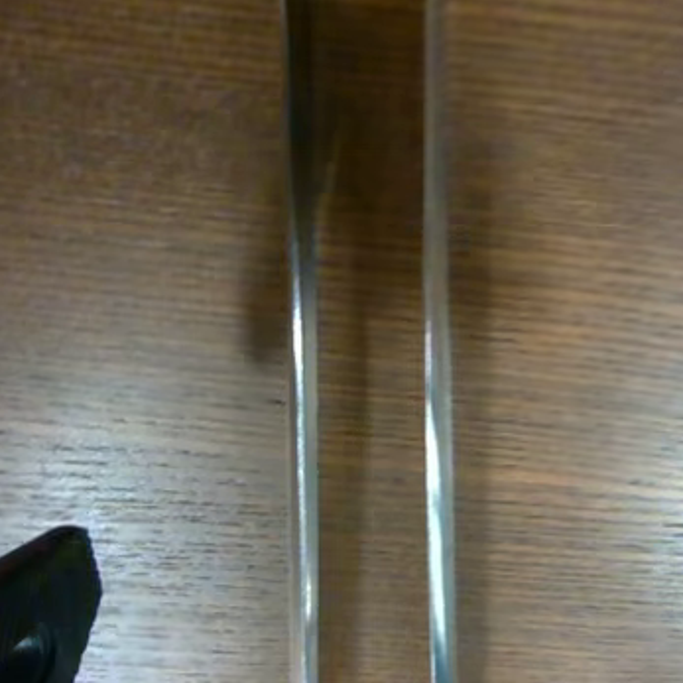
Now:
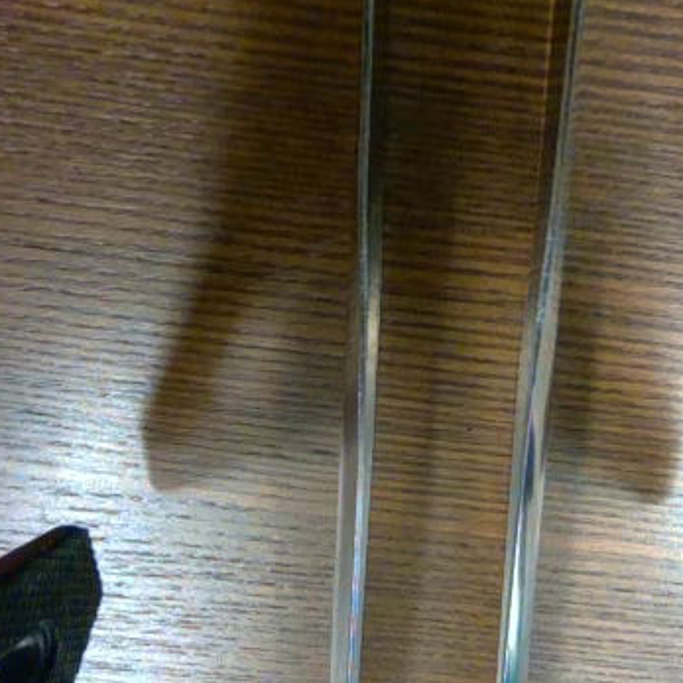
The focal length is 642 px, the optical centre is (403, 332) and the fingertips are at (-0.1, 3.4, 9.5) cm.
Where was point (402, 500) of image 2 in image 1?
[344, 442]
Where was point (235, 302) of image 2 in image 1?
[200, 277]
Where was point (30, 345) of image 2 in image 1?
[35, 319]
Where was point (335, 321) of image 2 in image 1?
[279, 291]
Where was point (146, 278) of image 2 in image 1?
[128, 260]
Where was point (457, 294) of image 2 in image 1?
[379, 264]
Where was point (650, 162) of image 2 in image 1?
[514, 155]
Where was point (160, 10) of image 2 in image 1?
[137, 50]
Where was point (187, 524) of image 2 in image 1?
[166, 472]
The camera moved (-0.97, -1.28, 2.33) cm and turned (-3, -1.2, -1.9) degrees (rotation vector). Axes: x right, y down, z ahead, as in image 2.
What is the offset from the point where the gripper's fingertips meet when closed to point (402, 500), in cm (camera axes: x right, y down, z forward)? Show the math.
In image 1: (344, 442)
Lens distortion: small
With the camera's turn undone = (344, 442) rotated by (3, 1.2, 1.9) degrees = (355, 406)
Shift in y = 406 - 500 = -94 px
Pixels from centre = 406 - 332 = 74 px
Depth = (focal length · move down - pixels from centre · move ahead) / shift = (642 · (-1.28) - 74 · 2.33) / (-94) = (-821.76 - 172.42) / (-94) = -994.18 / (-94) = 10.6 cm
Right of the camera = (x - centre x) · depth / focal length = (402 - 403) · 10.6 / 642 = 0.0 cm
Down from the camera = (y - centre y) · depth / focal length = (500 - 332) · 10.6 / 642 = 2.8 cm
Offset = (right, down, depth) - fingertips = (0.0, 2.8, 10.6) - (-0.1, 3.4, 9.5) = (0.1, -0.6, 1.1) cm
Is that point where the fingertips would close? maybe
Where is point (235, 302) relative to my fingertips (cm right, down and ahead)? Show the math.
In image 1: (200, 277)
Lens distortion: small
With the camera's turn undone = (200, 277) rotated by (3, 1.2, 1.9) degrees = (216, 237)
Shift in y = 237 - 302 = -65 px
Pixels from centre = 237 - 332 = -95 px
Depth = (focal length · move down - pixels from centre · move ahead) / shift = (642 · (-1.28) - (-95) · 2.33) / (-65) = (-821.76 - (-221.35)) / (-65) = -600.41 / (-65) = 9.2 cm
Right of the camera = (x - centre x) · depth / focal length = (235 - 403) · 9.2 / 642 = -2.4 cm
Down from the camera = (y - centre y) · depth / focal length = (302 - 332) · 9.2 / 642 = -0.4 cm
Offset = (right, down, depth) - fingertips = (-2.4, -0.4, 9.2) - (-0.1, 3.4, 9.5) = (-2.3, -3.8, -0.3) cm
Is that point where the fingertips would close? no
